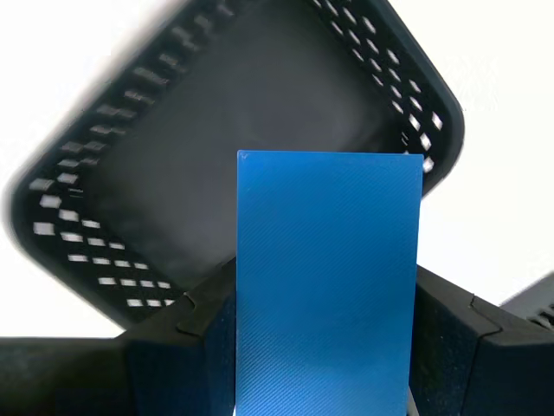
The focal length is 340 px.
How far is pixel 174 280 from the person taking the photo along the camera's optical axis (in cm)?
22.6

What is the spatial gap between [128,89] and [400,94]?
0.141 metres

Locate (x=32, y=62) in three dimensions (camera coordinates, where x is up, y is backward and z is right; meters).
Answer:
(0.082, -0.187, -0.142)

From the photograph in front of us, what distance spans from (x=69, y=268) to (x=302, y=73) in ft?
0.549

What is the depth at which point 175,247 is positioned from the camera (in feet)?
0.725

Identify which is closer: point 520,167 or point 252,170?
point 252,170

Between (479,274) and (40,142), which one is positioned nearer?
(40,142)

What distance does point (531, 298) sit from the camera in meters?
0.275

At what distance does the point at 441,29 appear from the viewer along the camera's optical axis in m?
0.215

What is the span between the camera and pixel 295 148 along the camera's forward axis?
21.7 centimetres

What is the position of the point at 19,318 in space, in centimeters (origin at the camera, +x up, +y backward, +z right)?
(-7.2, -22.0, -17.5)

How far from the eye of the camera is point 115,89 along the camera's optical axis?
148 mm

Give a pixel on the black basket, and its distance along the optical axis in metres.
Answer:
(225, 156), 0.211 metres

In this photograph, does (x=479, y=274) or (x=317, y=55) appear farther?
(x=479, y=274)

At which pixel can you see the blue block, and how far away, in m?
[328,285], 0.077 m

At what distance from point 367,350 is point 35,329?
241 mm

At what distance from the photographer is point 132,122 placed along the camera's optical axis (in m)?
0.195

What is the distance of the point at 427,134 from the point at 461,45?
0.083m

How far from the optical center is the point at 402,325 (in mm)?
77
